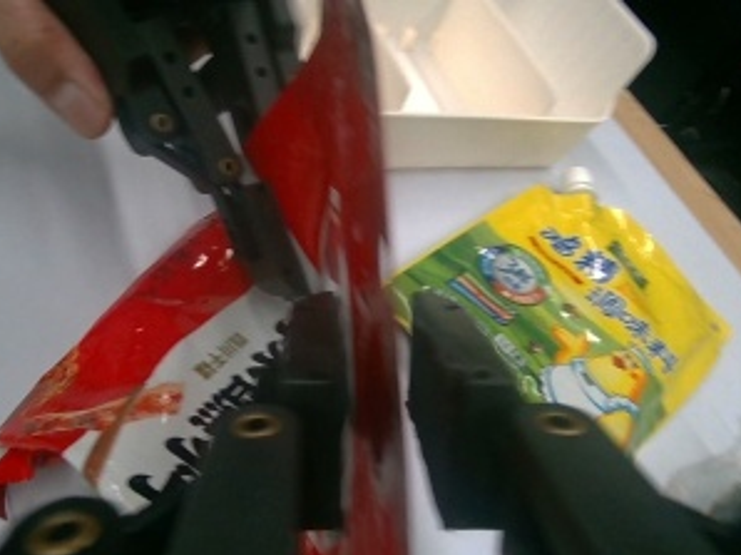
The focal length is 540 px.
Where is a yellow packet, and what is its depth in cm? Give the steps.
Pixel: (605, 329)
Edges: (458, 236), (703, 379)
Apparent size = √((703 − 458)² + (379 − 236)²) = 284 px
Real size ≈ 16.1 cm
Distance from the camera = focal length × real size / apparent size = 540 × 16.1 / 284 = 30.6 cm
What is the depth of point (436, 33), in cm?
40.4
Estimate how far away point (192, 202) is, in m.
0.274
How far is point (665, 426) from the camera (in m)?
0.286
